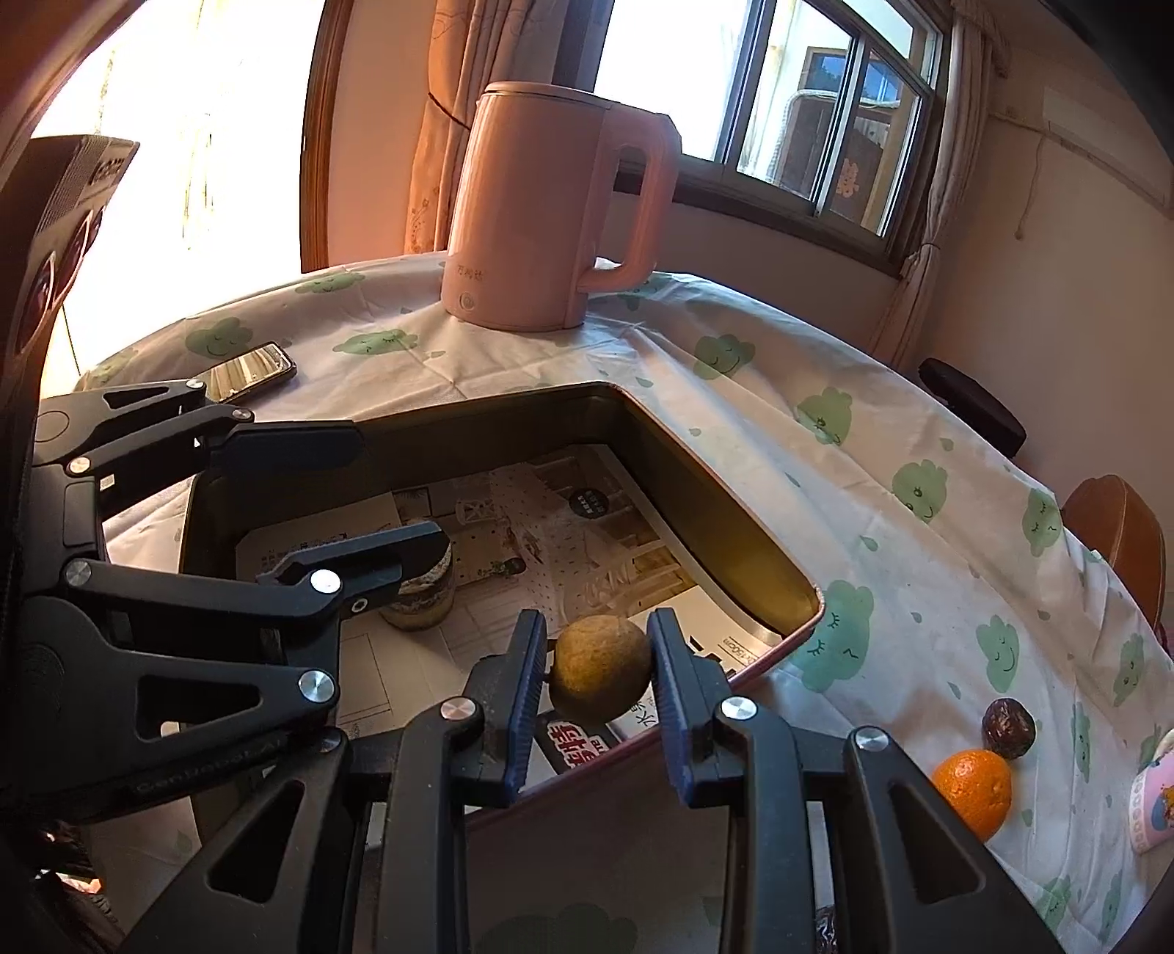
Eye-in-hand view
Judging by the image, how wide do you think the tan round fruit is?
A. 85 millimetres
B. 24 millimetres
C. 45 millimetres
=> B. 24 millimetres
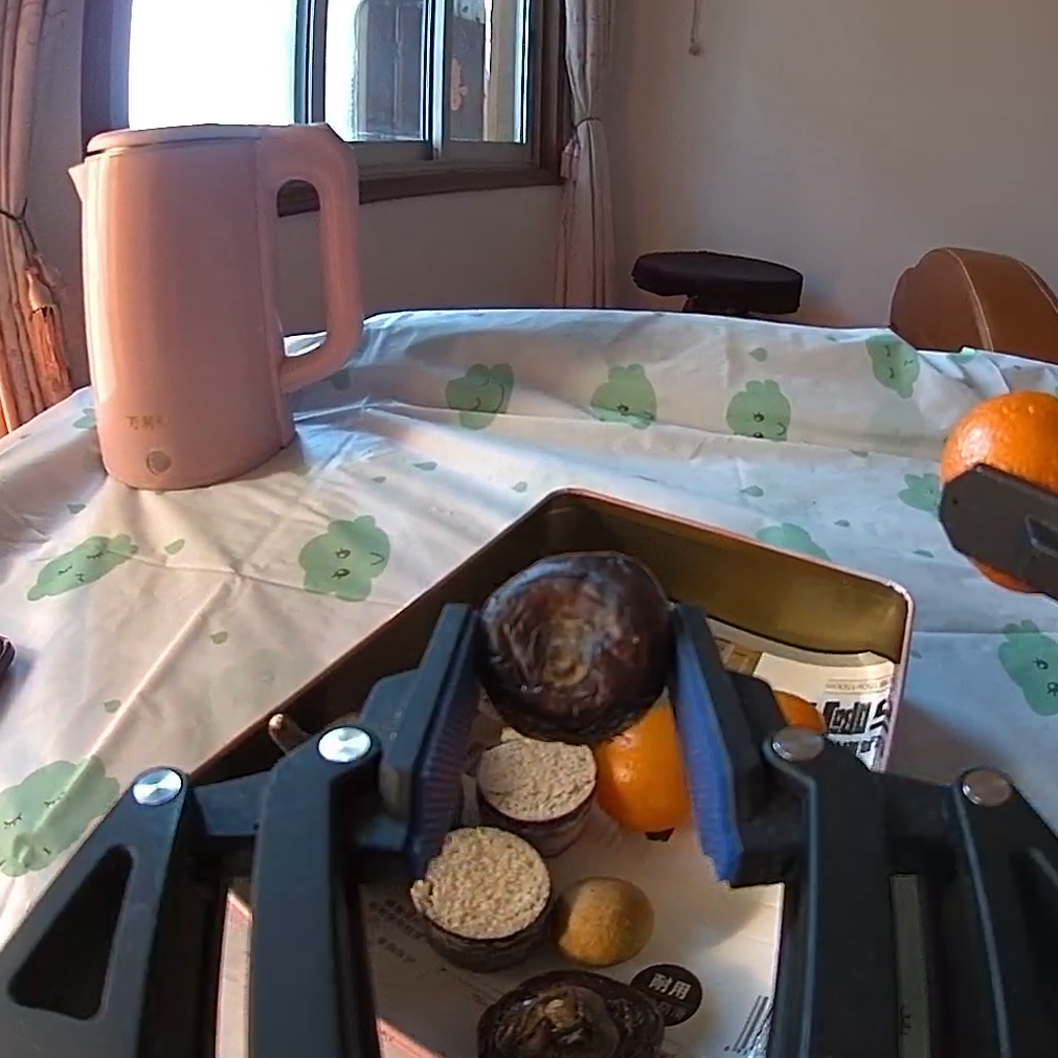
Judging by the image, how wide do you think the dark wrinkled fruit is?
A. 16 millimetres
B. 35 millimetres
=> B. 35 millimetres
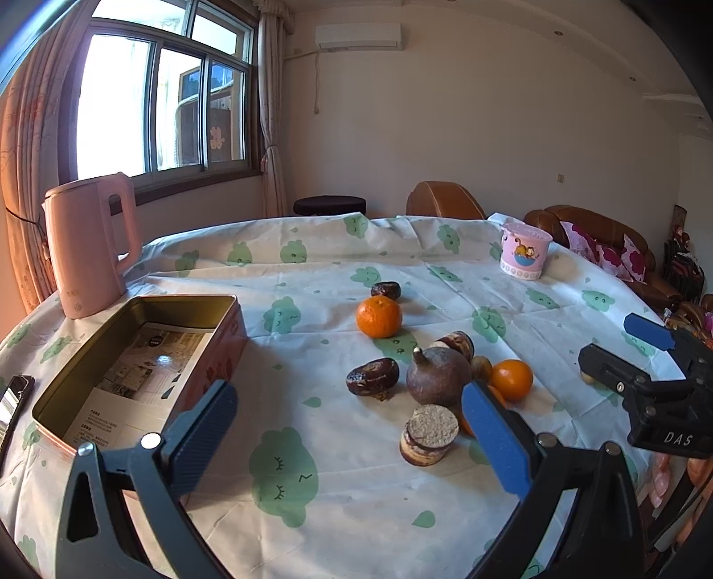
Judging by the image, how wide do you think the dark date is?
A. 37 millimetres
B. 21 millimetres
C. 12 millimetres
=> A. 37 millimetres
